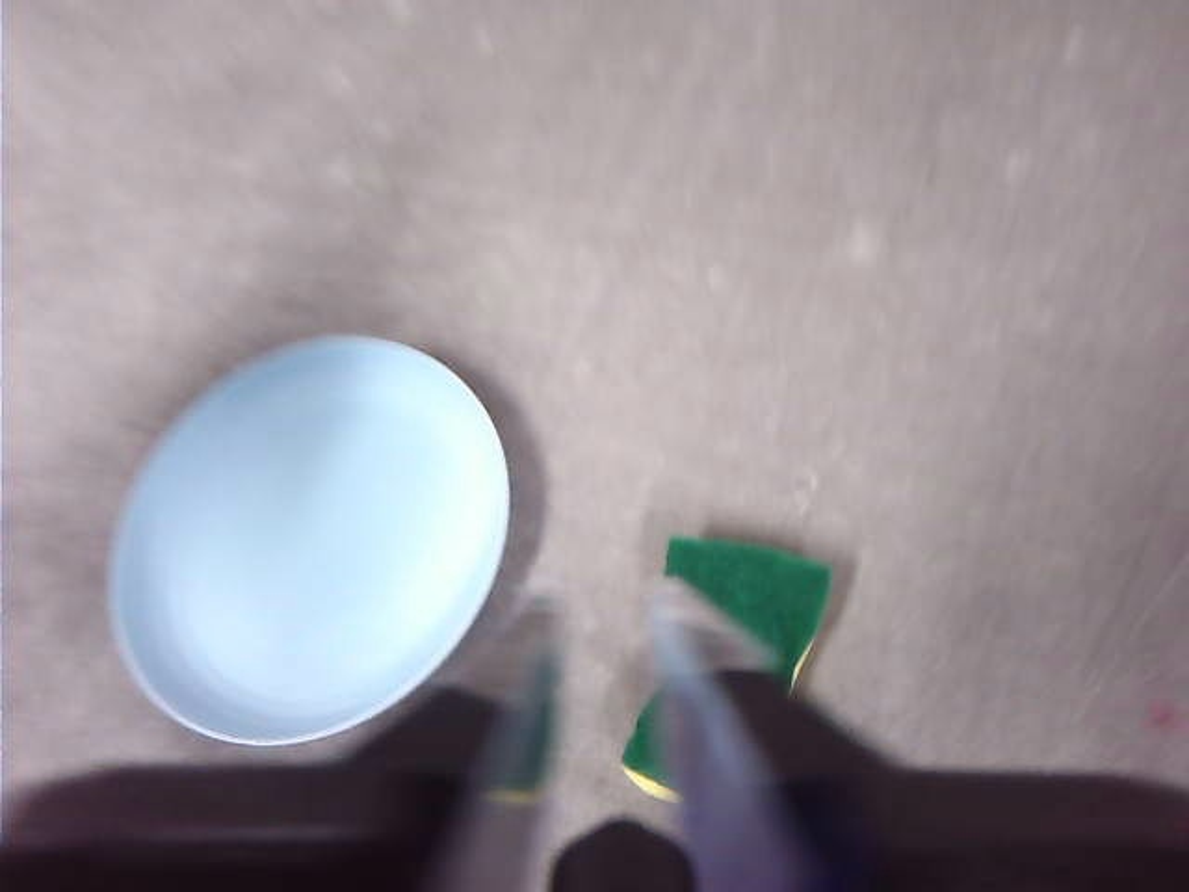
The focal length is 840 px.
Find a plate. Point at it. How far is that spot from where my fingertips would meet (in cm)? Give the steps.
Where the fingertips would meet: pixel (608, 605), depth ≈ 13.4 cm
Plate: pixel (307, 530), depth ≈ 42.1 cm
Forward = object depth - fingertip depth = 42.1 - 13.4 = 28.7 cm
Right of the fingertips ≈ -15.1 cm
Down from the fingertips ≈ 1.8 cm
Straight-line distance = √(forward² + right² + down²) = √(28.7² + (-15.1)² + 1.8²) = 32.5 cm
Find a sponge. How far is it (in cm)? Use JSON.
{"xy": [755, 588], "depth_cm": 33.4}
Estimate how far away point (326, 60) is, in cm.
57.6
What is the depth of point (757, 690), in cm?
9.6
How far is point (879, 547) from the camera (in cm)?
36.5
